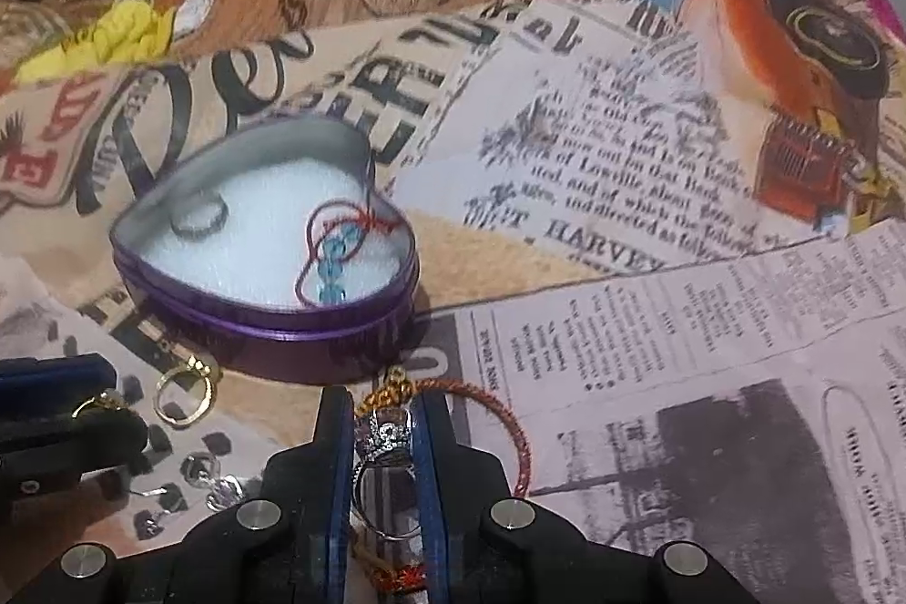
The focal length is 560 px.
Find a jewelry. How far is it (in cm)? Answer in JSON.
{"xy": [200, 214], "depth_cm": 19.8}
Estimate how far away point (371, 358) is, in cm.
17.3
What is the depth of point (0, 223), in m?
0.24
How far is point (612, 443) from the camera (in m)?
0.15
